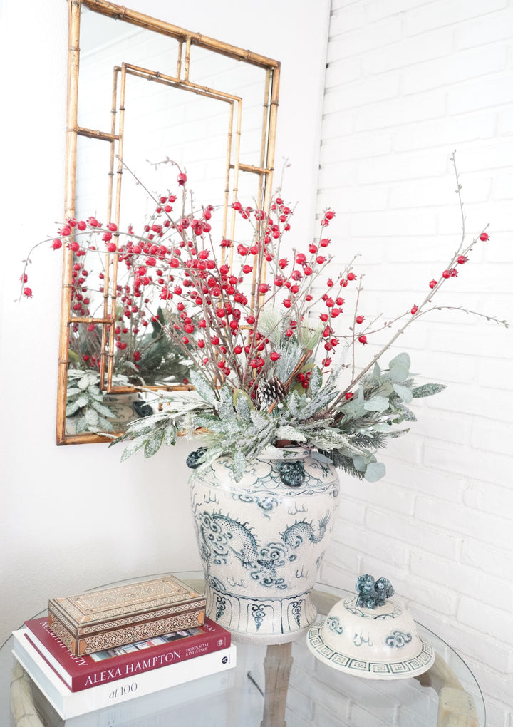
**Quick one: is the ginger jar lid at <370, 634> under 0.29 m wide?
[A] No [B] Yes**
B

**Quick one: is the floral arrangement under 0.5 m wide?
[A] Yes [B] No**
B

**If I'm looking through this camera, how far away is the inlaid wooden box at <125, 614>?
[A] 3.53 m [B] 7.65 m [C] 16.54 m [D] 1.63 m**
D

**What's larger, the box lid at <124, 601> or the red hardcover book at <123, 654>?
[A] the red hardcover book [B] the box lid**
A

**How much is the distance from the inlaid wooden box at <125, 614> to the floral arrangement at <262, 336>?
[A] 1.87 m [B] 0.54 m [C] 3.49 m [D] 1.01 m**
B

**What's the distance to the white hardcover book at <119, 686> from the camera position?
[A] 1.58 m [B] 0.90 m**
A

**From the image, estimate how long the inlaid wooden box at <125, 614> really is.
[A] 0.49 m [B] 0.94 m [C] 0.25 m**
C

